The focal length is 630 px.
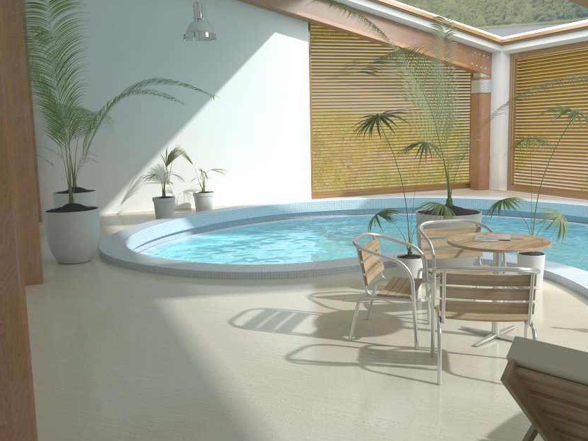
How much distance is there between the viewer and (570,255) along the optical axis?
8.69m

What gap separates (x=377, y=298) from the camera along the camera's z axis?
453 centimetres

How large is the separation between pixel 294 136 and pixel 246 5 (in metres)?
2.75

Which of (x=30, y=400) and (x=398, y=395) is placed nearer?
(x=30, y=400)

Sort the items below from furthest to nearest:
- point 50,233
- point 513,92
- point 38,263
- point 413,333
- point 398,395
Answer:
point 513,92, point 50,233, point 38,263, point 413,333, point 398,395

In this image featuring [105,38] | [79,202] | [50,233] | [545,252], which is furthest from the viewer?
[105,38]

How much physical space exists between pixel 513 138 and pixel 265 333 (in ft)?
36.0

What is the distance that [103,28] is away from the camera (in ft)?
37.4

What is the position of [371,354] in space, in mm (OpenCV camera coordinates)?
(530, 921, 4381)

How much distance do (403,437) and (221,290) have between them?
10.6 feet

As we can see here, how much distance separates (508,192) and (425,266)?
9.83m

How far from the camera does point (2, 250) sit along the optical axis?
174cm

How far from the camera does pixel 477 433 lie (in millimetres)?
3257

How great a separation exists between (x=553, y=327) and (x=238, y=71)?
8984 millimetres

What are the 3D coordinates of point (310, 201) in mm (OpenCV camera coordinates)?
(316, -385, 12631)

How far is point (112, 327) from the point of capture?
5057mm

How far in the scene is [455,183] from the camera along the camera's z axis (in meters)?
15.3

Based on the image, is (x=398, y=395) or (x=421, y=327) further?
(x=421, y=327)

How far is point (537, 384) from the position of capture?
6.77ft

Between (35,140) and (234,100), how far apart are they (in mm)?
3829

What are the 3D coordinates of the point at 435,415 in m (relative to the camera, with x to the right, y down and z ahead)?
(0.76, 1.05, 3.46)

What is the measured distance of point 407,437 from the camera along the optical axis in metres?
3.22

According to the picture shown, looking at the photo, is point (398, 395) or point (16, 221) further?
point (398, 395)
